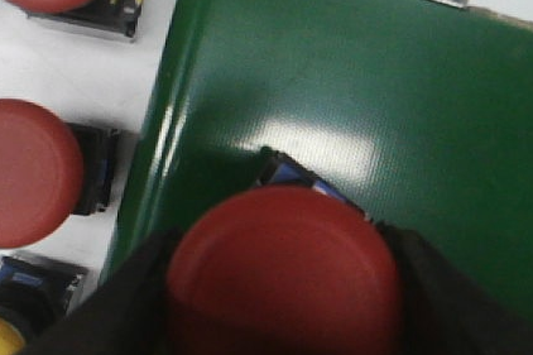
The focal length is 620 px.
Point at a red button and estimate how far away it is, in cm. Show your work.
Location: (4, 159)
Opposite edges: (5, 100), (5, 246)
Size in the image = 246 − 100 = 146 px
True size ≈ 3.7 cm
Depth = focal length × true size ÷ size in the image = 620 × 3.7 ÷ 146 = 15.7 cm
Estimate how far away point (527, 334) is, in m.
0.08
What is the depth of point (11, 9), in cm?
22.8
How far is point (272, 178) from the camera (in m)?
0.14
